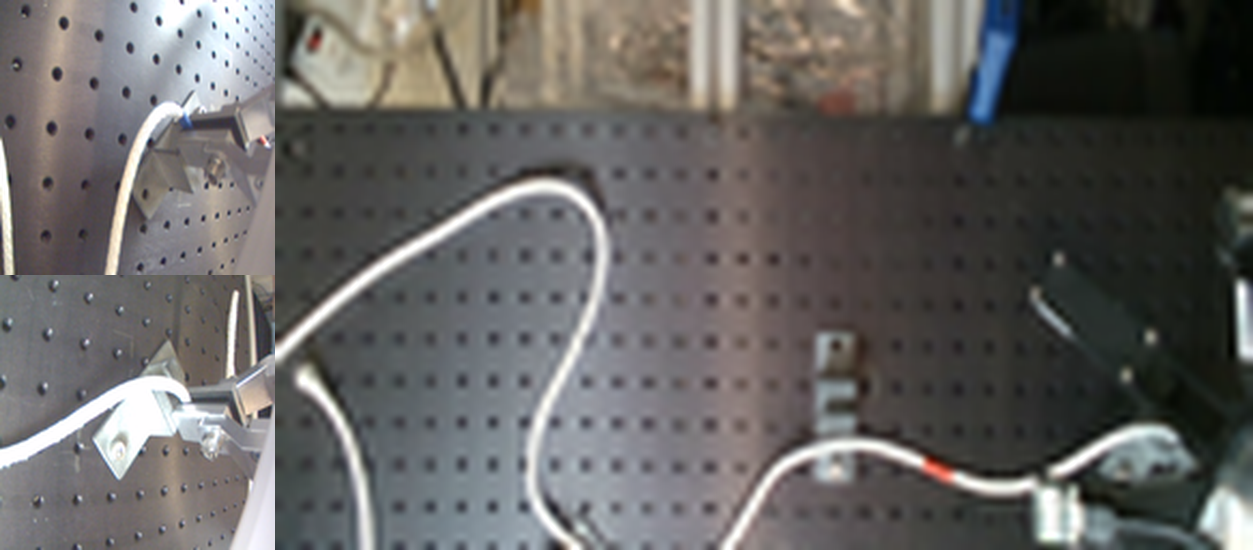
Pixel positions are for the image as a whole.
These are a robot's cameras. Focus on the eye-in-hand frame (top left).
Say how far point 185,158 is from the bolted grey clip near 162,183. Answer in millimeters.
approx 44 millimeters
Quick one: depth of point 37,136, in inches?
4.7 inches.
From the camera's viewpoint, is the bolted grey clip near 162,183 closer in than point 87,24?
no
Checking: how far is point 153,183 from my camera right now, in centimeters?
About 16.7 centimeters.
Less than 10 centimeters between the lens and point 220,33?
no
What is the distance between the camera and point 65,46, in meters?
0.128 meters.
